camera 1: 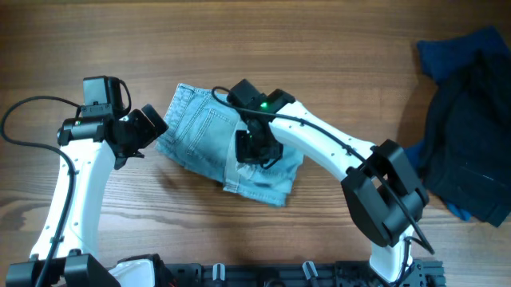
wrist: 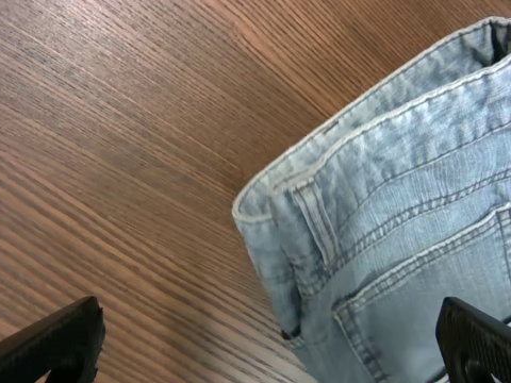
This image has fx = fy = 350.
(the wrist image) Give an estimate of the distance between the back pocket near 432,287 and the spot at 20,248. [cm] about 24.9cm
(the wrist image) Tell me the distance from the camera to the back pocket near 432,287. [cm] about 22.1cm
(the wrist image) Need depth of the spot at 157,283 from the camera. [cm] about 21.1cm
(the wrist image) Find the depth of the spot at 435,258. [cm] about 21.7cm
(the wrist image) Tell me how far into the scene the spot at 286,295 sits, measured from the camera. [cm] about 21.5cm
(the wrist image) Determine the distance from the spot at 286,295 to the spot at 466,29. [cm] about 20.0cm
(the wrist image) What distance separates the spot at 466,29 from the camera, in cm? about 20.6cm
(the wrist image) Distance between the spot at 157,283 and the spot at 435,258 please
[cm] about 17.5cm
